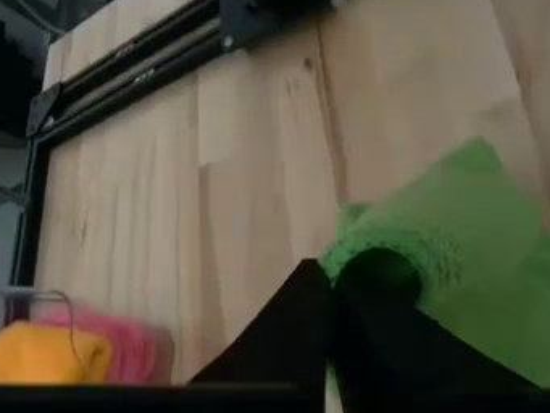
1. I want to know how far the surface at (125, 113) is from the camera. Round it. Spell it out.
fifty-nine centimetres
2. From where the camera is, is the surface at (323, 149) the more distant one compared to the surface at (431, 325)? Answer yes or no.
yes
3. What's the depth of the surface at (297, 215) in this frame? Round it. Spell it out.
forty-one centimetres
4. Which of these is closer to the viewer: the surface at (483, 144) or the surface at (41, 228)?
the surface at (483, 144)
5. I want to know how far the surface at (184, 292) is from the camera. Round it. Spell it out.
forty-five centimetres
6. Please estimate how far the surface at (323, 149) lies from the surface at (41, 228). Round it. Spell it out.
thirty-eight centimetres
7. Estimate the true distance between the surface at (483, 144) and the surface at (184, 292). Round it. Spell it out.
twenty-seven centimetres
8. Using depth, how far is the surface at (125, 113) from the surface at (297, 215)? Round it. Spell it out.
twenty-nine centimetres
